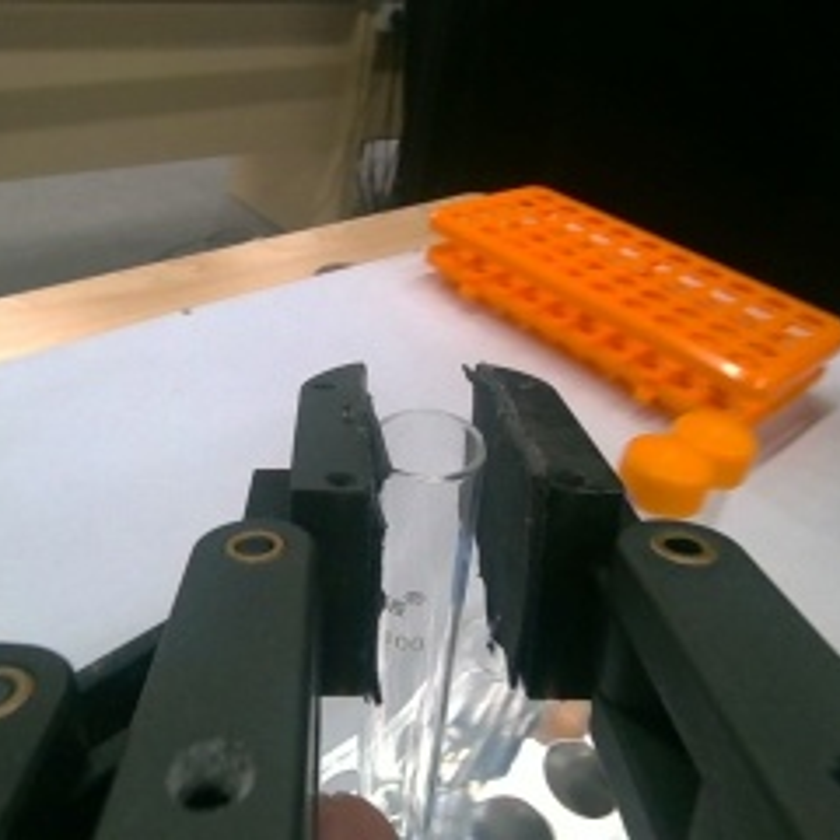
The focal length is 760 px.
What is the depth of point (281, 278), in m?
0.559
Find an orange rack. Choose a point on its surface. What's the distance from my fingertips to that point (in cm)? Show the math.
Where the fingertips would meet: at (410, 433), depth ≈ 11.2 cm
Orange rack: at (680, 327), depth ≈ 42.0 cm
Forward = object depth - fingertip depth = 42.0 - 11.2 = 30.8 cm
Right of the fingertips ≈ 17.8 cm
Down from the fingertips ≈ -5.4 cm
Distance = √(forward² + right² + down²) = √(30.8² + 17.8² + (-5.4)²) = 36.0 cm
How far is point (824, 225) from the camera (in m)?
1.019
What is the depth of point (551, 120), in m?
1.389
